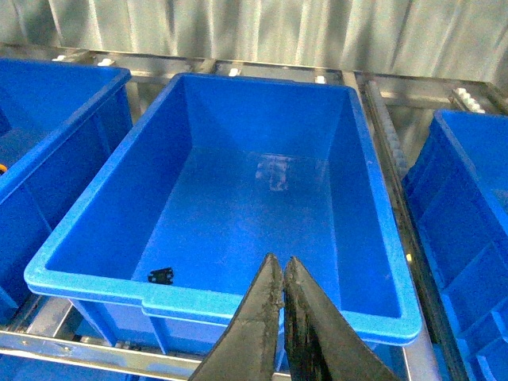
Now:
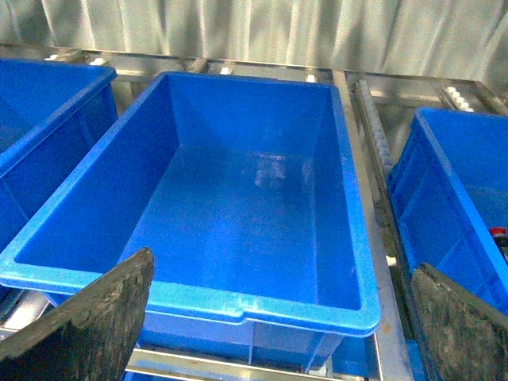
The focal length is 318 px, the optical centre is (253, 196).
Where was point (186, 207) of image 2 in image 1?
[202, 210]
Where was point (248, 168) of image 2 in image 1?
[263, 170]
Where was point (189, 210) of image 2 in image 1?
[205, 213]
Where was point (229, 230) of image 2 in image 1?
[248, 233]
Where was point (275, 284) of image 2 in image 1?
hidden
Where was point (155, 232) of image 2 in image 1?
[172, 235]
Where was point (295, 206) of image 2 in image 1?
[312, 209]
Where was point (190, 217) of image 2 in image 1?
[207, 220]
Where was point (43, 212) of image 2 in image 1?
[70, 217]
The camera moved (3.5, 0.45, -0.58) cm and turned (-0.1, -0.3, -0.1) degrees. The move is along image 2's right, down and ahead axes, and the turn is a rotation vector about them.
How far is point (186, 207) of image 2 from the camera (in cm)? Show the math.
Same point in image 1: (202, 210)
Lens distortion: small
With the camera's turn undone = (202, 210) rotated by (0.1, 0.3, 0.1) degrees = (204, 209)
Shift in x = 204 − 186 = 18 px
Pixels from centre = 204 − 253 = -49 px
Depth = (focal length × move right − pixels from centre × move ahead) ÷ shift = (318 × 3.5 − (-49) × (-0.58)) ÷ 18 = (1113 − 28.42) ÷ 18 = 1084.58 ÷ 18 = 60.3 cm
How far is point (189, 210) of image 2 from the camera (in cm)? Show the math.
Same point in image 1: (205, 213)
Lens distortion: small
With the camera's turn undone = (205, 213) rotated by (0.1, 0.3, 0.1) degrees = (207, 212)
Shift in x = 207 − 189 = 18 px
Pixels from centre = 207 − 253 = -46 px
Depth = (focal length × move right − pixels from centre × move ahead) ÷ shift = (318 × 3.5 − (-46) × (-0.58)) ÷ 18 = (1113 − 26.68) ÷ 18 = 1086.32 ÷ 18 = 60.4 cm
